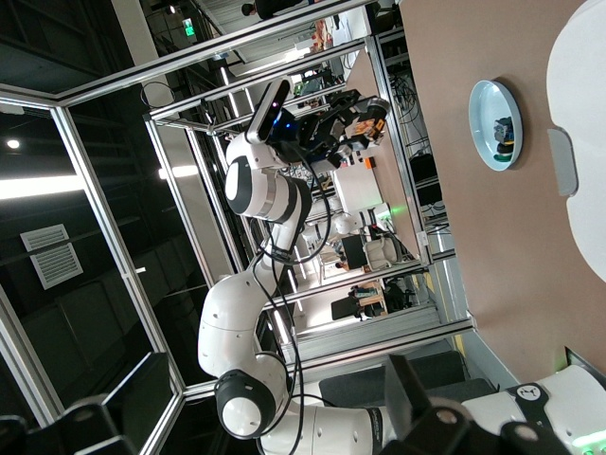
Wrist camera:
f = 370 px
blue plate pixel: (487,115)
